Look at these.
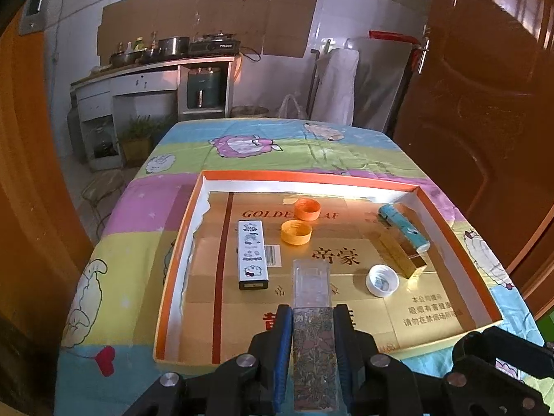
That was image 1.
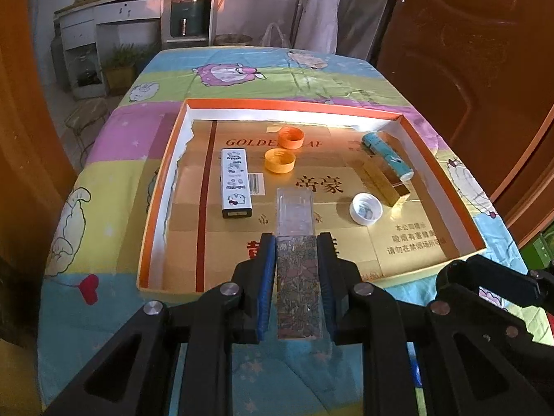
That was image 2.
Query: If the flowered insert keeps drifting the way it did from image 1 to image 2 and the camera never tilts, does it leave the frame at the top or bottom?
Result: Top.
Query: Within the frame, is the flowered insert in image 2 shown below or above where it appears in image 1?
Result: Above.
